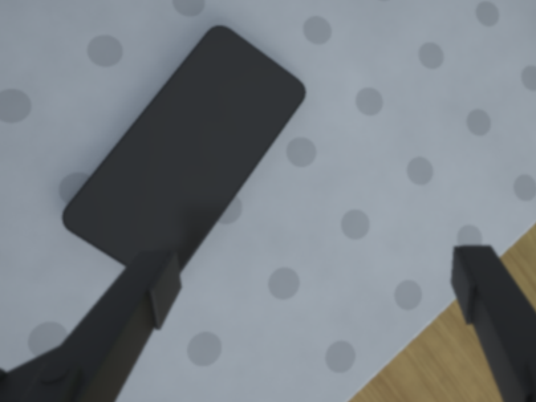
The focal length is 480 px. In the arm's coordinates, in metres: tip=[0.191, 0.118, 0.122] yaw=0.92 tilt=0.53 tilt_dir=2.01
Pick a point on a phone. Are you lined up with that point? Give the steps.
Phone: at (186, 151)
Where the gripper would land: (258, 239)
Error right in the picture ~ -0.043 m
Error up in the picture ~ 0.053 m
Picture right, in the arm's axes = (cos(yaw), sin(yaw)) = (cos(0.92), sin(0.92)) = (0.606, 0.796)
Picture up, in the arm's axes = (-sin(yaw), cos(yaw)) = (-0.796, 0.606)
Move = error right * picture right + error up * picture up = -0.043 * (0.606, 0.796) + 0.053 * (-0.796, 0.606) = (-0.068, -0.002) m
Goal = tip + move = (0.191, 0.118) + (-0.068, -0.002) = (0.123, 0.116) m
Length of the move = sqrt((-0.068)**2 + (-0.002)**2) = 0.068 m
Lined up (within 0.02 m)? 0.068 >= 0.02, so no
